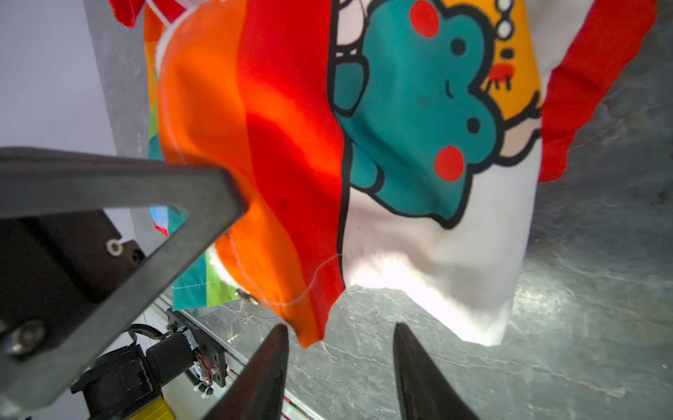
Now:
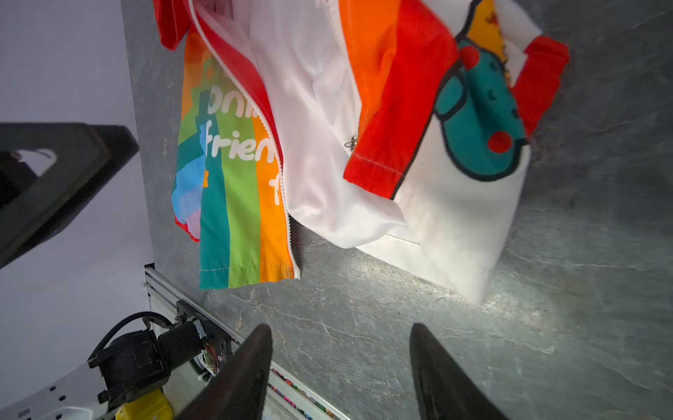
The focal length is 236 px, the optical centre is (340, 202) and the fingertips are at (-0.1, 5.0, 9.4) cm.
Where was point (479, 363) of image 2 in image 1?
[516, 400]
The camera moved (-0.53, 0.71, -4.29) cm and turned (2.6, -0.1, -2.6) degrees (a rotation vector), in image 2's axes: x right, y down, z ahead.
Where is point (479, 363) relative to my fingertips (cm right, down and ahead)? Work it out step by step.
In image 1: (516, 400)
Lens distortion: small
With the camera's turn undone = (516, 400) rotated by (-2.6, 0.1, 2.6) degrees = (514, 428)
Parallax in y = 428 − 363 = 65 px
Pixels from centre = 428 − 202 = 226 px
Depth = (focal length × move down − pixels from centre × move ahead) / parallax = (236 × 0.71 − 226 × (-4.29)) / 65 = (167.56 − (-969.54)) / 65 = 1137.1 / 65 = 17.5 cm
Right of the camera ≈ 10.3 cm
Down from the camera ≈ 11.2 cm
Offset = (right, down, depth) − fingertips = (10.3, 11.2, 17.5) − (-0.1, 5.0, 9.4) = (10.4, 6.2, 8.1) cm
If I closed now, would that point be between the fingertips? no
